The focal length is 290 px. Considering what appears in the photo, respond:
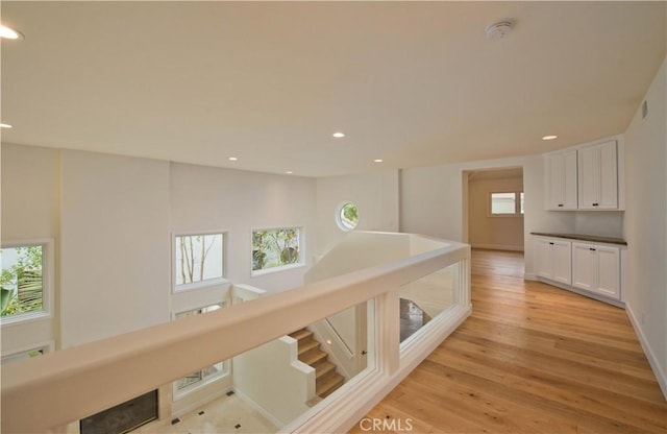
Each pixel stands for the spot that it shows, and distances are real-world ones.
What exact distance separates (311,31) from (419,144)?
3.07 metres

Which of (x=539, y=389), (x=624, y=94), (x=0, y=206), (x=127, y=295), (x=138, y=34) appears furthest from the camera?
(x=127, y=295)

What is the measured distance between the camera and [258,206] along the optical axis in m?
7.20

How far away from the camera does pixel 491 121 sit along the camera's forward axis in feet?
10.4

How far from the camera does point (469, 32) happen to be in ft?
5.16

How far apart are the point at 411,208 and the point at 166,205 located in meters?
5.16

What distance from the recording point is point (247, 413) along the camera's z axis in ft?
16.1

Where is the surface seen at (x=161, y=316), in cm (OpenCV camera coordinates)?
(-314, 181, 525)

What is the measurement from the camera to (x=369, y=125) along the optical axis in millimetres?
3275

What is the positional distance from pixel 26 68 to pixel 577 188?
6406 millimetres

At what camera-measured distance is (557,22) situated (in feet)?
4.90

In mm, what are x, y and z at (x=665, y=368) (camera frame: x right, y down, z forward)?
(2176, 994, 1893)

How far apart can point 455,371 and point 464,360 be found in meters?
0.21

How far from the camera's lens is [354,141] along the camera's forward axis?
4.04 meters

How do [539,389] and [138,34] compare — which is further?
[539,389]

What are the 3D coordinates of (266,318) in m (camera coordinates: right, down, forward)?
(-0.27, 0.41, 1.18)

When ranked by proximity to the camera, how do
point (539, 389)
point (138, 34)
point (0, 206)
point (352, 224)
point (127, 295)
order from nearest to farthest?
1. point (138, 34)
2. point (539, 389)
3. point (0, 206)
4. point (127, 295)
5. point (352, 224)

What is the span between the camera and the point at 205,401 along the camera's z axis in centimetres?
464

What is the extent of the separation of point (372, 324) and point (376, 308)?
0.39 feet

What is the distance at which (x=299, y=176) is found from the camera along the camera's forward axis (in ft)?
26.8

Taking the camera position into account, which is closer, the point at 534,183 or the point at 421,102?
the point at 421,102

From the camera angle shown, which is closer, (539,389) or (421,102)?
(539,389)

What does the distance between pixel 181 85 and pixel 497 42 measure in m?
2.16
